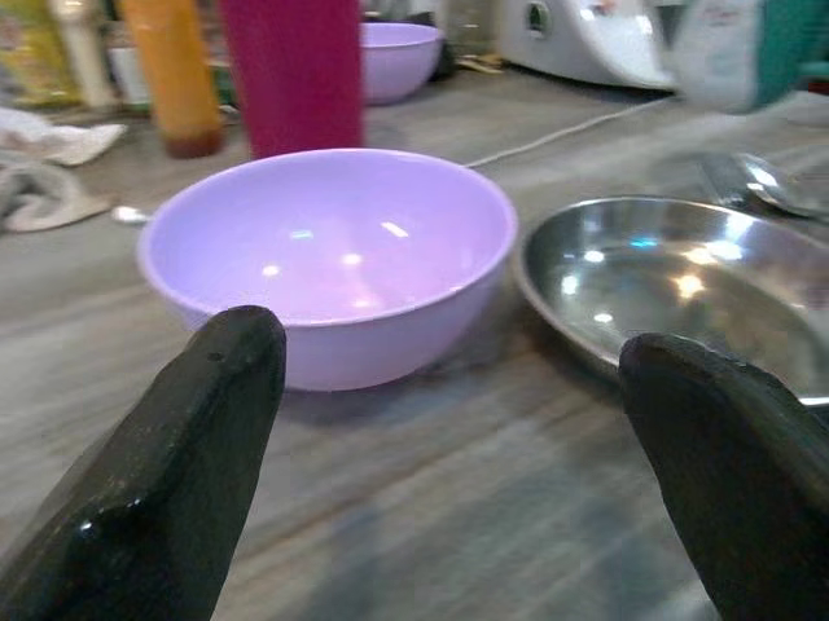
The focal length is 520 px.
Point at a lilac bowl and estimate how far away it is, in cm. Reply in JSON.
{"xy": [372, 249], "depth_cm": 25.1}
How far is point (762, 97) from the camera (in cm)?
27.8
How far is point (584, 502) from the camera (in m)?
0.168
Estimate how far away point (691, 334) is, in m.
0.230
